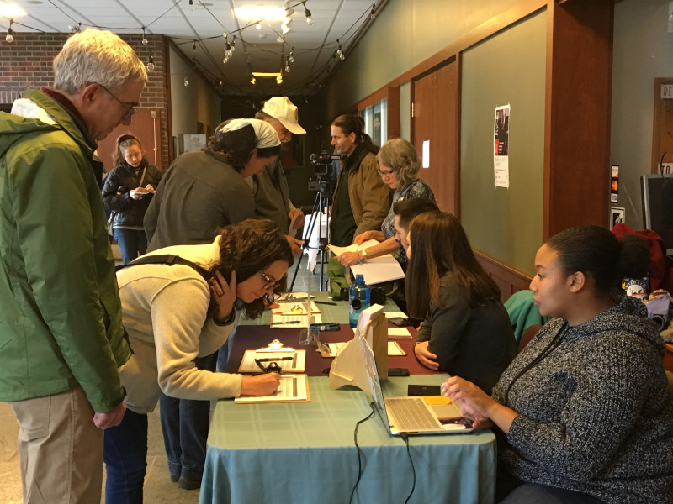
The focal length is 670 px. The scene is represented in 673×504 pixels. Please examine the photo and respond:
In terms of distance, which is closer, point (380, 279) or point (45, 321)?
point (45, 321)

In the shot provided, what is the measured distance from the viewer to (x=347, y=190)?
4.23 m

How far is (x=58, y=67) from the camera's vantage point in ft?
5.15

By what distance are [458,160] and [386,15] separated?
9.65 feet

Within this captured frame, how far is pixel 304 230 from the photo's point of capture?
7.46 meters

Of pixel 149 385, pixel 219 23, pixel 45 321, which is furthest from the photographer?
pixel 219 23

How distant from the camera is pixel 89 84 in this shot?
5.10 ft

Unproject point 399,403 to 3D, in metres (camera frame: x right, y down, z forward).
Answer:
(0.17, 0.42, 1.86)

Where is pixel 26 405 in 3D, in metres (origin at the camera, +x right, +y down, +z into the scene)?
(-0.68, 0.34, 1.46)

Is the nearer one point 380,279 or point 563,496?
point 563,496

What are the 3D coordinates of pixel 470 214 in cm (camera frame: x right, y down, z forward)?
(86, -24, 431)

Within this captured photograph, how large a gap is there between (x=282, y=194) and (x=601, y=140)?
159 cm

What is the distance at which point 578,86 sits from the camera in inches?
112

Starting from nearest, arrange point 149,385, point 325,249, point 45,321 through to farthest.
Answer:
1. point 45,321
2. point 149,385
3. point 325,249

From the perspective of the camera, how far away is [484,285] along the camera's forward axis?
7.36 feet

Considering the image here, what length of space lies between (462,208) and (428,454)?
308 cm

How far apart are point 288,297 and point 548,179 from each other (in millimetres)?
1315

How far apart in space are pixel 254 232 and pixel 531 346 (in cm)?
85

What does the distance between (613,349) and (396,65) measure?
5.30 m

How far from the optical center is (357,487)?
5.19 feet

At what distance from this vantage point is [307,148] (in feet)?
56.1

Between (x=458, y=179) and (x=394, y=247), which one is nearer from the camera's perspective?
(x=394, y=247)

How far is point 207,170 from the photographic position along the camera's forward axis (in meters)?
2.73
